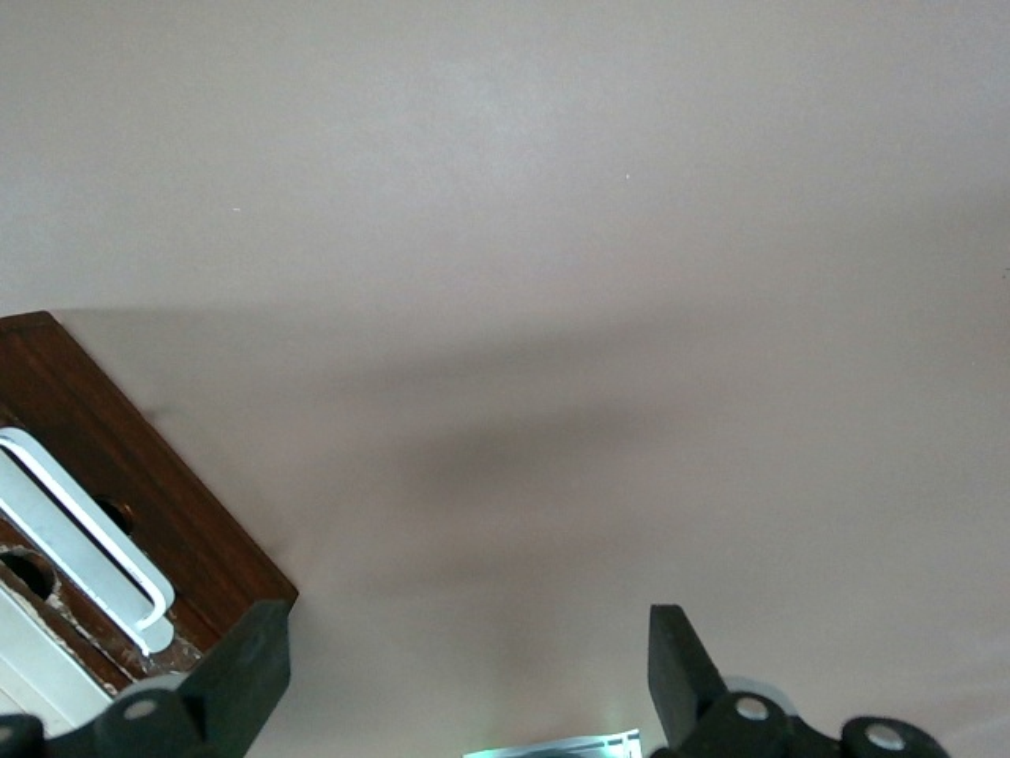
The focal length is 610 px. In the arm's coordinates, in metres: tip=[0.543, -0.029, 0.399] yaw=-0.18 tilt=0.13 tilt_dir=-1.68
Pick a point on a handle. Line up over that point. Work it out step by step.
Handle: at (79, 536)
Going straight down, the gripper lands at: (488, 313)
Offset right in the picture ≈ -0.291 m
Offset up in the picture ≈ -0.128 m
Picture right, in the arm's axes = (cos(yaw), sin(yaw)) = (cos(-0.18), sin(-0.18)) = (0.984, -0.179)
Picture up, in the arm's axes = (-sin(yaw), cos(yaw)) = (0.179, 0.984)
Move = offset right × picture right + offset up × picture up = -0.291 × (0.984, -0.179) + (-0.128) × (0.179, 0.984) = (-0.309, -0.074) m
Goal = tip + move = (0.543, -0.029) + (-0.309, -0.074) = (0.234, -0.103) m
Length of the move = √((-0.309)² + (-0.074)²) = 0.318 m
Lined up before moving (within 0.02 m)? 0.318 ≥ 0.02, so no
